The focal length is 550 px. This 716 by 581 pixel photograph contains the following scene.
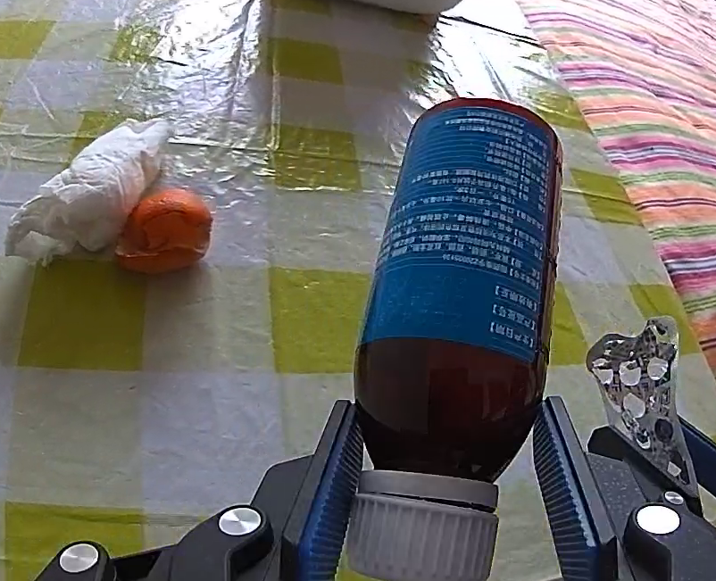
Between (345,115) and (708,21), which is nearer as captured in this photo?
(345,115)

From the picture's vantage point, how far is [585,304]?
1.001ft

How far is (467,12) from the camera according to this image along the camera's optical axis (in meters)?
0.52

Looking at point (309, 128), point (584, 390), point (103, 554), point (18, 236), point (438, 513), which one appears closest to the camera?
point (103, 554)

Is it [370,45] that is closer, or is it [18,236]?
[18,236]

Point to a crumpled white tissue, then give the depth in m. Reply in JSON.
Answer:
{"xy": [86, 195], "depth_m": 0.210}

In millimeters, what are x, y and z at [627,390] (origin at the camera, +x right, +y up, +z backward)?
(113, -43, -210)

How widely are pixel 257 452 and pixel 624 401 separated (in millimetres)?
152

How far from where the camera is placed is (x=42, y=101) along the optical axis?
287 millimetres

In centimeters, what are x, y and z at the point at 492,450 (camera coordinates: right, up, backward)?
(2.7, -3.3, -10.7)

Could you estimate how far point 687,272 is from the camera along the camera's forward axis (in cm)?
37.9

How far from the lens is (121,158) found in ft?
0.74

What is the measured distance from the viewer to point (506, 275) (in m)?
0.11

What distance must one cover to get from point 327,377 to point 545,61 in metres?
0.43

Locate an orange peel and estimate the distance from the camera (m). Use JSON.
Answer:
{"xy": [166, 231], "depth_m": 0.227}

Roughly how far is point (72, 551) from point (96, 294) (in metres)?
0.18

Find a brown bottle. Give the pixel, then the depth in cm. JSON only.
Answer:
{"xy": [470, 271], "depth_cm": 10.9}

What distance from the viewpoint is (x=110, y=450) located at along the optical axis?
191mm

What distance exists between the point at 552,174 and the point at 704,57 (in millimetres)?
917

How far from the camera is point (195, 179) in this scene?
0.929 ft
